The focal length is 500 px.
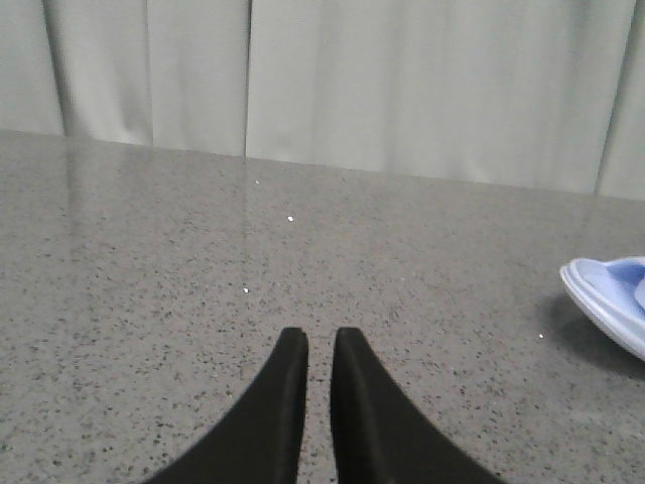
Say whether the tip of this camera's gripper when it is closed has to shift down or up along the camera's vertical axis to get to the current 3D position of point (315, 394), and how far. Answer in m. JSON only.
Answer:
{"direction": "down", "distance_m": 0.052}

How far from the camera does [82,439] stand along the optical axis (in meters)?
0.209

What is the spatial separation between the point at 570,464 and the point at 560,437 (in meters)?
0.016

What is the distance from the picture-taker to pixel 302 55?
58.0cm

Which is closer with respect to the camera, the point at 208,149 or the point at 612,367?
the point at 612,367

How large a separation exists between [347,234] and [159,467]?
0.266 metres

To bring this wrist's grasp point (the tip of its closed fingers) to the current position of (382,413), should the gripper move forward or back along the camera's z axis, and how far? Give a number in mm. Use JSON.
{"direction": "back", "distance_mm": 38}

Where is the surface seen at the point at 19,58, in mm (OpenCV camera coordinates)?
(-374, -201, 617)

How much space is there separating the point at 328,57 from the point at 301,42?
0.034 m

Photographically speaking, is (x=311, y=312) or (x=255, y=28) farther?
(x=255, y=28)

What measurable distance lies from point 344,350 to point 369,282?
0.851 feet

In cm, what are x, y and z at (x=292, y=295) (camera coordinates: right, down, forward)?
(-2.0, 4.9, 33.1)

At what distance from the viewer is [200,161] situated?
0.599m

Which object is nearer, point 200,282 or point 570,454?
point 570,454

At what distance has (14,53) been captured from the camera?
61.6 cm

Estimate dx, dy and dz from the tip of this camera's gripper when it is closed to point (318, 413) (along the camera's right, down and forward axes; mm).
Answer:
(-2, 57, 118)

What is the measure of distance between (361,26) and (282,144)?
0.547 feet

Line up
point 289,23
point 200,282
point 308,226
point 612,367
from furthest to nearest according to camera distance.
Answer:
point 289,23 > point 308,226 > point 200,282 > point 612,367

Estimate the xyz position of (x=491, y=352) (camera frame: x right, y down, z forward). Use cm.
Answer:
(9.8, 7.6, 29.2)

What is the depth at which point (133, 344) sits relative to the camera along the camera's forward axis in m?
0.270

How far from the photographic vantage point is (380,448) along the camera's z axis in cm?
6.9

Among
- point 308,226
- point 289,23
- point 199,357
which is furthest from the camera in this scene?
point 289,23

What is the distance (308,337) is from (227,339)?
47 mm

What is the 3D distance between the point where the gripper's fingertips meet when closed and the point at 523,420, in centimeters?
17.2

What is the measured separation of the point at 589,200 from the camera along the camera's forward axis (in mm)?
592

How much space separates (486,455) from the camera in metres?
0.221

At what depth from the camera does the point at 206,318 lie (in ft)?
0.978
